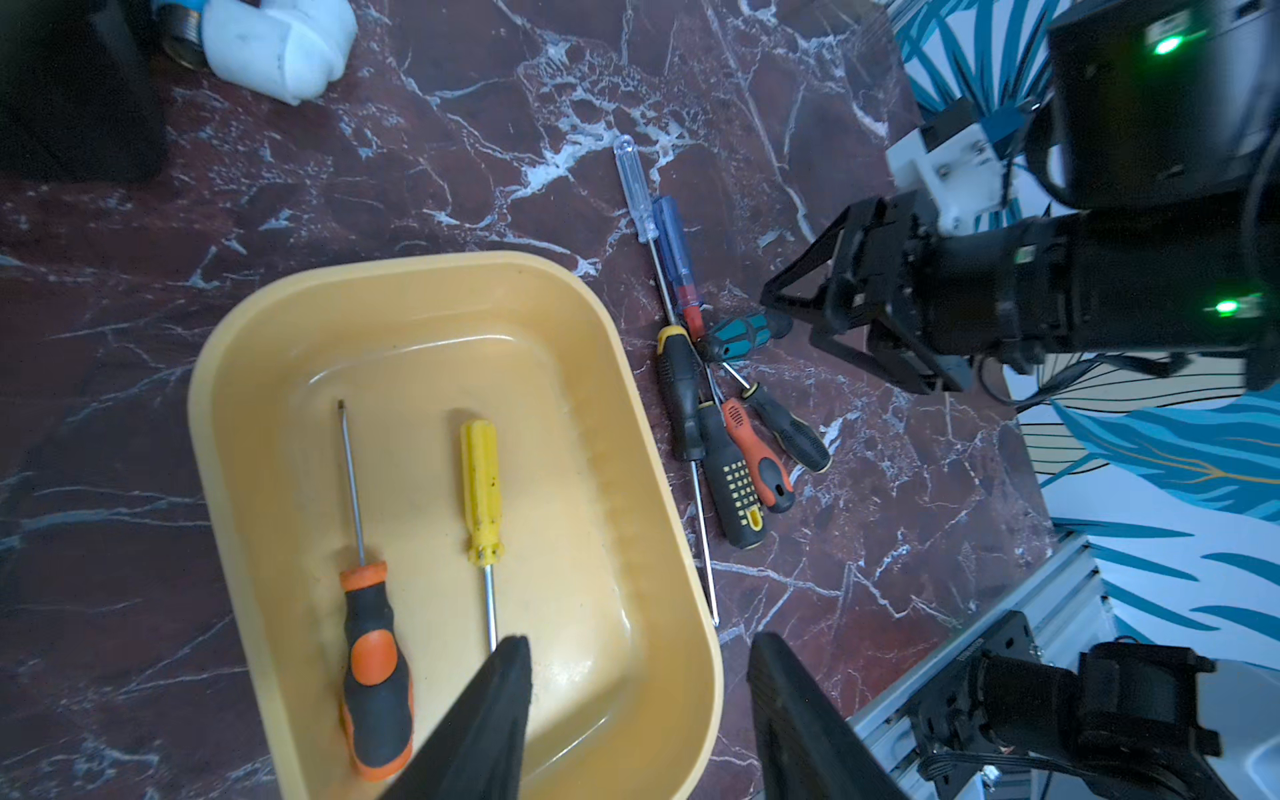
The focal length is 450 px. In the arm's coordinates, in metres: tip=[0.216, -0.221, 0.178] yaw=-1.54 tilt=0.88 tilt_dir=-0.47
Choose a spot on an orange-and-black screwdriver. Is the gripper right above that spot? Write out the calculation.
Orange-and-black screwdriver: pixel (375, 681)
Where the gripper would land: (483, 584)
Gap right in the picture ≈ -0.044 m
Gap up in the picture ≈ -0.032 m
Picture right, in the arm's axes = (cos(yaw), sin(yaw)) = (cos(-1.54), sin(-1.54)) = (0.031, -1.000)
Picture up, in the arm's axes = (-sin(yaw), cos(yaw)) = (1.000, 0.031)
Move = gap right × picture right + gap up × picture up = -0.044 × (0.031, -1.000) + (-0.032) × (1.000, 0.031) = (-0.033, 0.043) m
New position = tip + move = (0.216, -0.221) + (-0.033, 0.043) = (0.183, -0.178) m
Distance to move = √((-0.033)² + 0.043²) = 0.054 m
Lined up (within 0.02 m)? 0.054 ≥ 0.02, so no
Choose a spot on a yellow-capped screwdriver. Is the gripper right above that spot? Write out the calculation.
Yellow-capped screwdriver: pixel (482, 495)
Where the gripper would land: (483, 584)
Gap right in the picture ≈ -0.007 m
Gap up in the picture ≈ 0.040 m
Picture right, in the arm's axes = (cos(yaw), sin(yaw)) = (cos(-1.54), sin(-1.54)) = (0.031, -1.000)
Picture up, in the arm's axes = (-sin(yaw), cos(yaw)) = (1.000, 0.031)
Move = gap right × picture right + gap up × picture up = -0.007 × (0.031, -1.000) + 0.040 × (1.000, 0.031) = (0.040, 0.008) m
New position = tip + move = (0.216, -0.221) + (0.040, 0.008) = (0.256, -0.213) m
Distance to move = √(0.040² + 0.008²) = 0.041 m
Lined up (within 0.02 m)? 0.041 ≥ 0.02, so no
